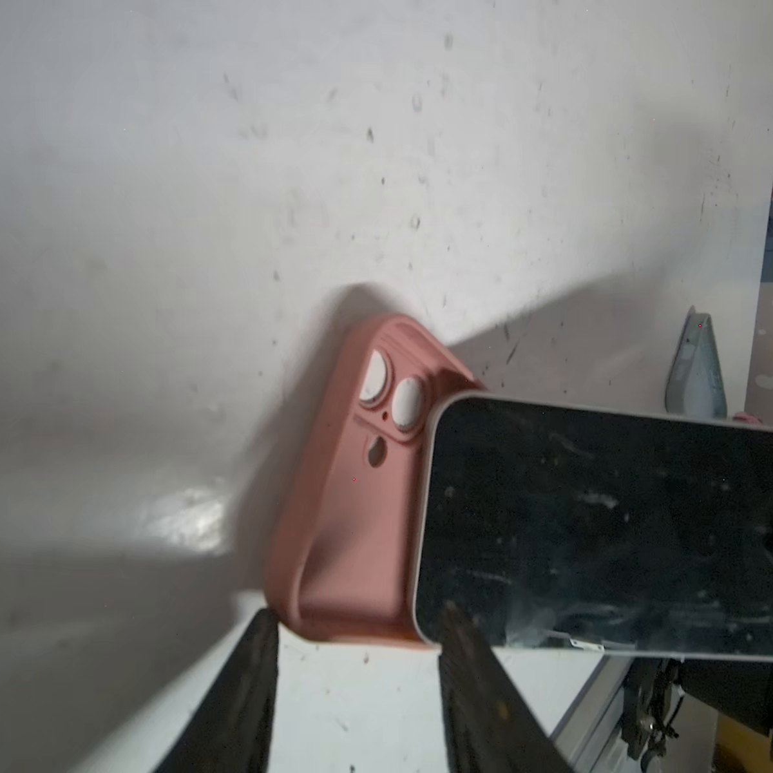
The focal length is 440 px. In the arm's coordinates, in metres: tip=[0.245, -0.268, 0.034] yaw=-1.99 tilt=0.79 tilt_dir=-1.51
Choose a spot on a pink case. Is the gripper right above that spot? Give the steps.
Pink case: pixel (342, 543)
Where the gripper would land: (308, 592)
Error right in the image ≈ 0.011 m
Error up in the image ≈ 0.008 m
Image right, in the arm's axes = (cos(yaw), sin(yaw)) = (cos(-1.99), sin(-1.99)) = (-0.407, -0.913)
Image up, in the arm's axes = (-sin(yaw), cos(yaw)) = (0.913, -0.407)
Move = error right × image right + error up × image up = 0.011 × (-0.407, -0.913) + 0.008 × (0.913, -0.407) = (0.003, -0.013) m
New position = tip + move = (0.245, -0.268) + (0.003, -0.013) = (0.248, -0.281) m
Distance to move = √(0.003² + (-0.013)²) = 0.013 m
Lined up (within 0.02 m)? 0.013 < 0.02, so yes
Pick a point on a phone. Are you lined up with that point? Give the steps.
Phone: pixel (600, 527)
Where the gripper would land: (308, 592)
Error right in the image ≈ 0.080 m
Error up in the image ≈ 0.003 m
Image right, in the arm's axes = (cos(yaw), sin(yaw)) = (cos(-1.99), sin(-1.99)) = (-0.407, -0.913)
Image up, in the arm's axes = (-sin(yaw), cos(yaw)) = (0.913, -0.407)
Move = error right × image right + error up × image up = 0.080 × (-0.407, -0.913) + 0.003 × (0.913, -0.407) = (-0.030, -0.074) m
New position = tip + move = (0.245, -0.268) + (-0.030, -0.074) = (0.215, -0.342) m
Distance to move = √((-0.030)² + (-0.074)²) = 0.080 m
Lined up (within 0.02 m)? 0.080 ≥ 0.02, so no
